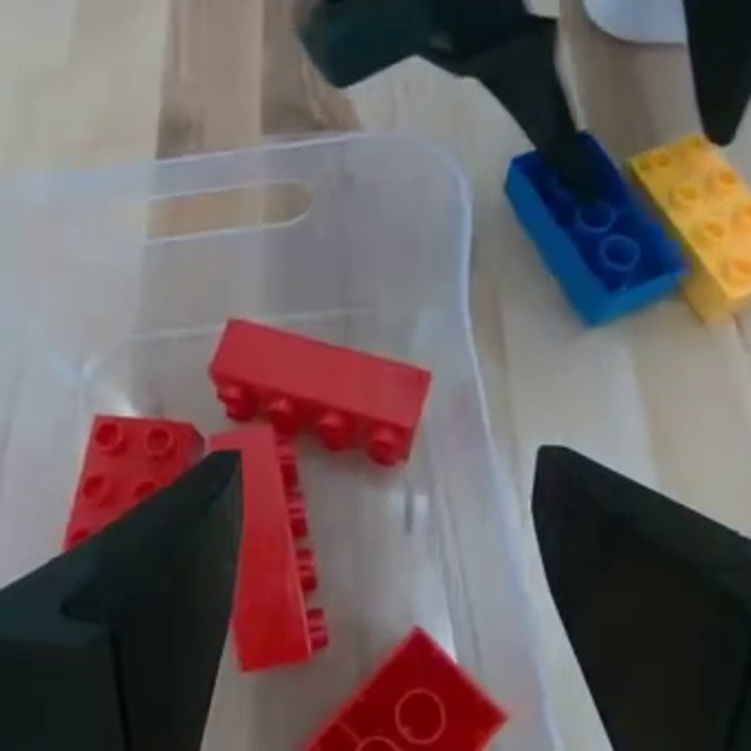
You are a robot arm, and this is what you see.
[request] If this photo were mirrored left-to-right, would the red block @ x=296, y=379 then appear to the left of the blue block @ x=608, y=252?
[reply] no
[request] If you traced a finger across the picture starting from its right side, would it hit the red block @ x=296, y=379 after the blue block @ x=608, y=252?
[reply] yes
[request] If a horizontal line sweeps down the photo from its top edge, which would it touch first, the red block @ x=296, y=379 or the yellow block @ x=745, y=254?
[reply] the yellow block
